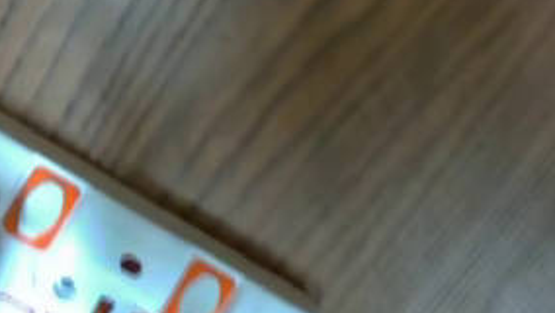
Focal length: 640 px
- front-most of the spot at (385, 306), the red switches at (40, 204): red switches at (40, 204)
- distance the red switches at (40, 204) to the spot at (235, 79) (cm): 7.0
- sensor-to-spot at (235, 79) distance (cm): 19.9
